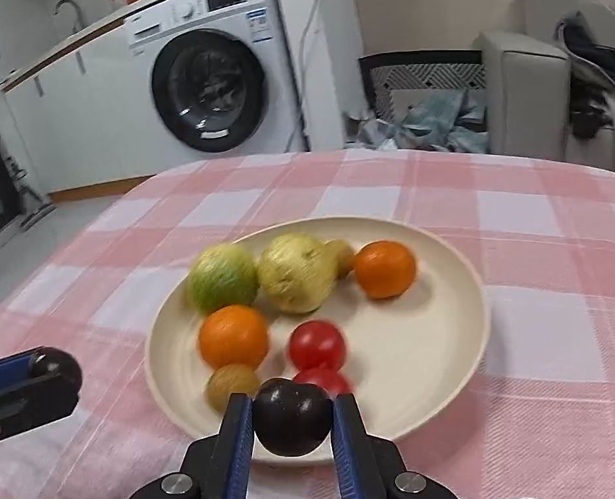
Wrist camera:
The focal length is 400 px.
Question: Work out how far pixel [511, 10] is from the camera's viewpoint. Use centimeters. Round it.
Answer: 131 centimeters

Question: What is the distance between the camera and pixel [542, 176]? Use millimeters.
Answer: 375 millimeters

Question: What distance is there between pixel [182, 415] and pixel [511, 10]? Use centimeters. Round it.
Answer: 184 centimeters

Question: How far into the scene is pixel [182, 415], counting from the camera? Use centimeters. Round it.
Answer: 18 centimeters

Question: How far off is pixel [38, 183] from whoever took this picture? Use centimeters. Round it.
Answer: 209 centimeters

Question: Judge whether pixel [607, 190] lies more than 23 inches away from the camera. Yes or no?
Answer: no

